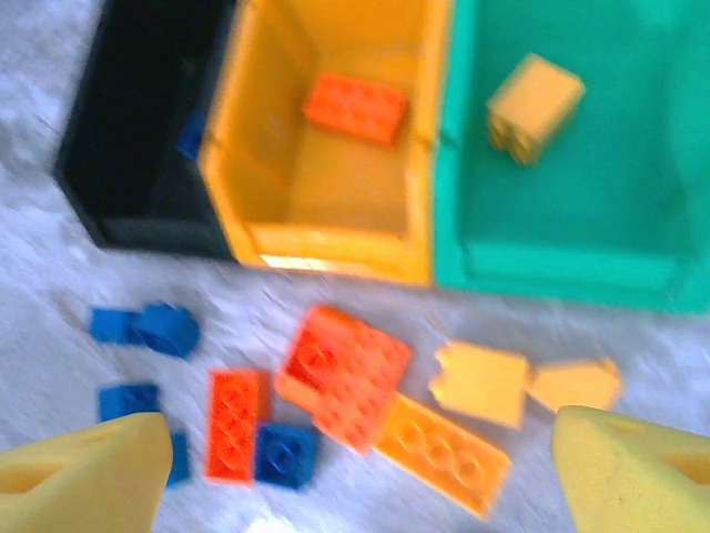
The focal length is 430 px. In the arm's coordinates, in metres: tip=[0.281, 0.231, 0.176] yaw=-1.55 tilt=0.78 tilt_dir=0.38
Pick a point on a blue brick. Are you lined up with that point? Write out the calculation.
Blue brick: at (286, 449)
Going straight down, the gripper lands at: (448, 406)
Gap right in the image ≈ -0.093 m
Gap up in the image ≈ -0.023 m
Image right, in the arm's axes = (cos(yaw), sin(yaw)) = (cos(-1.55), sin(-1.55)) = (0.021, -1.000)
Image up, in the arm's axes = (-sin(yaw), cos(yaw)) = (1.000, 0.021)
Move = gap right × image right + gap up × image up = -0.093 × (0.021, -1.000) + (-0.023) × (1.000, 0.021) = (-0.025, 0.093) m
New position = tip + move = (0.281, 0.231) + (-0.025, 0.093) = (0.256, 0.324) m
Distance to move = √((-0.025)² + 0.093²) = 0.096 m
Lined up (within 0.02 m)? 0.096 ≥ 0.02, so no
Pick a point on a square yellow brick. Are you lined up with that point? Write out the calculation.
Square yellow brick: at (482, 382)
Going straight down, the gripper lands at: (448, 406)
Gap right in the image ≈ 0.016 m
Gap up in the image ≈ 0.011 m
Image right, in the arm's axes = (cos(yaw), sin(yaw)) = (cos(-1.55), sin(-1.55)) = (0.021, -1.000)
Image up, in the arm's axes = (-sin(yaw), cos(yaw)) = (1.000, 0.021)
Move = gap right × image right + gap up × image up = 0.016 × (0.021, -1.000) + 0.011 × (1.000, 0.021) = (0.011, -0.016) m
New position = tip + move = (0.281, 0.231) + (0.011, -0.016) = (0.292, 0.215) m
Distance to move = √(0.011² + (-0.016)²) = 0.019 m
Lined up (within 0.02 m)? 0.019 < 0.02, so yes
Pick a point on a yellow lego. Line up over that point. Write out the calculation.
Yellow lego: at (540, 93)
Going straight down, the gripper lands at: (448, 406)
Gap right in the image ≈ 0.061 m
Gap up in the image ≈ 0.157 m
Image right, in the arm's axes = (cos(yaw), sin(yaw)) = (cos(-1.55), sin(-1.55)) = (0.021, -1.000)
Image up, in the arm's axes = (-sin(yaw), cos(yaw)) = (1.000, 0.021)
Move = gap right × image right + gap up × image up = 0.061 × (0.021, -1.000) + 0.157 × (1.000, 0.021) = (0.158, -0.058) m
New position = tip + move = (0.281, 0.231) + (0.158, -0.058) = (0.439, 0.173) m
Distance to move = √(0.158² + (-0.058)²) = 0.168 m
Lined up before the move (within 0.02 m)? 0.168 ≥ 0.02, so no
